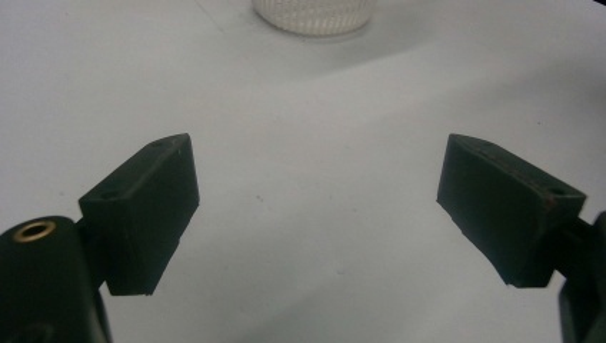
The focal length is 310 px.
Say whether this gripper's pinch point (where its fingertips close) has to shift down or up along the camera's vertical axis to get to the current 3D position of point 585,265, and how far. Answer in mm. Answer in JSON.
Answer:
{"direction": "down", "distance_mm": 23}

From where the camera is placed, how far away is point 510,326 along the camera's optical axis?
6.19 inches

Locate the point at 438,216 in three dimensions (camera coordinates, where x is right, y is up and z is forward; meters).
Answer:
(0.083, -0.028, 0.191)

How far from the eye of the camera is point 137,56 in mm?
242

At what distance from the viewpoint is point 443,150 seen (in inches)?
8.92

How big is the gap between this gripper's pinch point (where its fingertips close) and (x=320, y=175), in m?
0.090

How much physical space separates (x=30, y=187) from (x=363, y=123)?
20.8cm

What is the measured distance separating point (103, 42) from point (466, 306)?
1.026 feet

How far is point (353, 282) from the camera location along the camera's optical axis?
0.160 m

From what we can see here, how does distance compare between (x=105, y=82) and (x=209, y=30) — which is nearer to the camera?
(x=105, y=82)

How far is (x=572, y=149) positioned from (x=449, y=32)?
0.565 ft

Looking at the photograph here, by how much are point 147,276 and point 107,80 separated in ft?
0.663

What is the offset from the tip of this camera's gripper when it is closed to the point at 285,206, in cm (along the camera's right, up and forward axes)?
(-1.5, -2.5, 7.3)

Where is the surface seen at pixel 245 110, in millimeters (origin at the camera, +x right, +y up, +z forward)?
(-42, 44, 223)

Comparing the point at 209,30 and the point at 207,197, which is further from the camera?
the point at 209,30

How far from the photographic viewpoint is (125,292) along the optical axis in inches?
2.86

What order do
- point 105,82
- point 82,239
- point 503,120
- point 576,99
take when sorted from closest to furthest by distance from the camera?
1. point 82,239
2. point 105,82
3. point 503,120
4. point 576,99

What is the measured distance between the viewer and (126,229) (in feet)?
0.224

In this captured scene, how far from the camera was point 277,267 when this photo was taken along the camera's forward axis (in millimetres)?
158

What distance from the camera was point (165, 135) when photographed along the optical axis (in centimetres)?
19.9

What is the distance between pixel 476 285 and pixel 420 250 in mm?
34

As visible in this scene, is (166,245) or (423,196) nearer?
(166,245)

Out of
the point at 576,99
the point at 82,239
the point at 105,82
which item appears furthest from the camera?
the point at 576,99

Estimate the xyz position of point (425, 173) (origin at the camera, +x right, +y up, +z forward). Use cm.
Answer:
(8.3, -0.1, 21.1)

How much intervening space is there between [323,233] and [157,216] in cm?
10.9

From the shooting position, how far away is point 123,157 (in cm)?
18.4

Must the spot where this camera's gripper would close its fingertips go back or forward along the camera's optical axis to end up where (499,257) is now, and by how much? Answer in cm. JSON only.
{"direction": "back", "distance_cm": 3.1}
